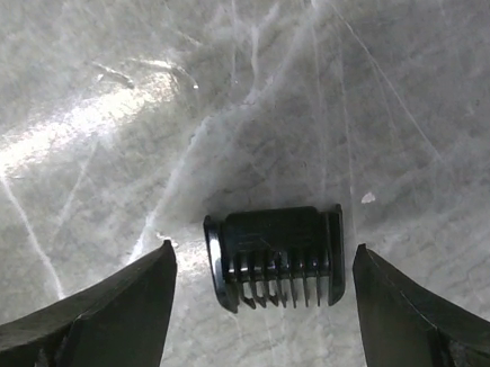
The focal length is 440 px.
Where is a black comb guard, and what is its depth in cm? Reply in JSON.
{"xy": [278, 256], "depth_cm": 16.0}
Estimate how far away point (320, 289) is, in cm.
17.1
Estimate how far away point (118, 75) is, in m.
0.145
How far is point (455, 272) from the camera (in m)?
0.173
